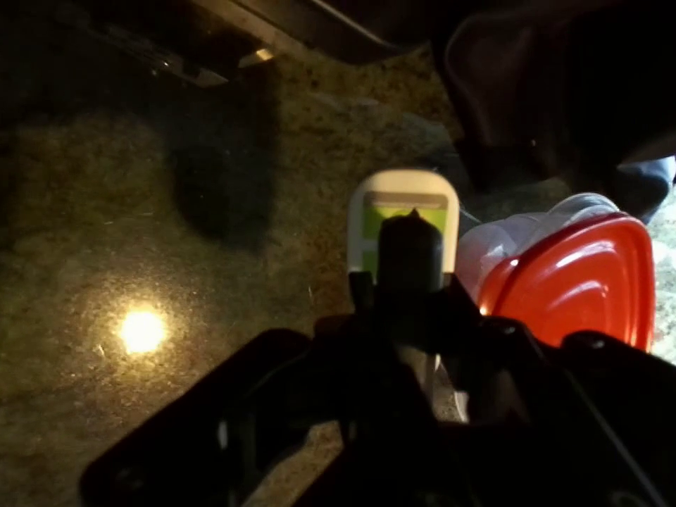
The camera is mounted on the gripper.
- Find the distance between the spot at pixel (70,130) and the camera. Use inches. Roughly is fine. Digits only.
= 9
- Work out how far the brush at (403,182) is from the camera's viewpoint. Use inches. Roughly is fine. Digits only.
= 7
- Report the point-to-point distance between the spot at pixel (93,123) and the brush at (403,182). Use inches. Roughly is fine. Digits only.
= 6
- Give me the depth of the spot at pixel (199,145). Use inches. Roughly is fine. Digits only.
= 11
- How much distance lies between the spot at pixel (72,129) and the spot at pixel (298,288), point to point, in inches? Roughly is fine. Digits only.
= 6
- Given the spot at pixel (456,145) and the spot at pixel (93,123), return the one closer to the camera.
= spot at pixel (93,123)
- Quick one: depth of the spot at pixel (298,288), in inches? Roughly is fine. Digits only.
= 13
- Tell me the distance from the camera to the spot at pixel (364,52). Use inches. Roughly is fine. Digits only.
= 11
